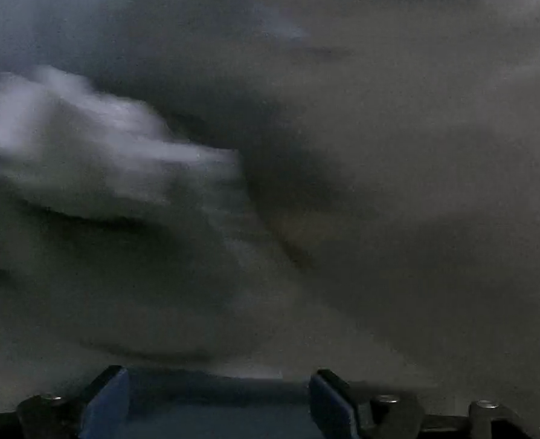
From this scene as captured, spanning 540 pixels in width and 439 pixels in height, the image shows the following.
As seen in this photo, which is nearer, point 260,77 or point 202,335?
point 202,335

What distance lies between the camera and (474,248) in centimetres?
20.5

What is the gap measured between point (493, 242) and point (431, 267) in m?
0.034

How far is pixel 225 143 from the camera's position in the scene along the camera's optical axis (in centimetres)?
25.5

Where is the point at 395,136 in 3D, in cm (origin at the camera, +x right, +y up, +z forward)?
(6.1, 4.1, 21.4)

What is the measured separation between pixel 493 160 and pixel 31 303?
0.232m

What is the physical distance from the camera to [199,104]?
25.6 cm

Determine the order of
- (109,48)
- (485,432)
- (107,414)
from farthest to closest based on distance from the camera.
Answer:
(109,48) > (107,414) > (485,432)

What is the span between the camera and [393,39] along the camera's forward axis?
0.213 meters

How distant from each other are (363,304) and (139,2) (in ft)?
0.761

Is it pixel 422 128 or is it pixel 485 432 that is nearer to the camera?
pixel 485 432

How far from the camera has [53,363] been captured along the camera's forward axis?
0.190m

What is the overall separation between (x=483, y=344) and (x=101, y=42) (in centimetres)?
30.0

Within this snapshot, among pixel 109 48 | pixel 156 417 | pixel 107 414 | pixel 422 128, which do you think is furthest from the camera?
pixel 109 48

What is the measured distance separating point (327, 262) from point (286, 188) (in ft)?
0.147

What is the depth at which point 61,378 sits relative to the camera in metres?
0.184

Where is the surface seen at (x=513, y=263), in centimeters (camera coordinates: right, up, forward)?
(12.0, -1.8, 19.8)

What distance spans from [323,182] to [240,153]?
0.167 feet

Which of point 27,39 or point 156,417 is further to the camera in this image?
point 27,39

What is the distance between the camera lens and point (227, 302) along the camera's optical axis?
188 mm

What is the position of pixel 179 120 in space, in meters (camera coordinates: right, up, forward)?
(-0.053, 0.060, 0.264)

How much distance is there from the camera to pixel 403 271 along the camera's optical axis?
22.5 cm

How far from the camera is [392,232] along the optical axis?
0.729 feet
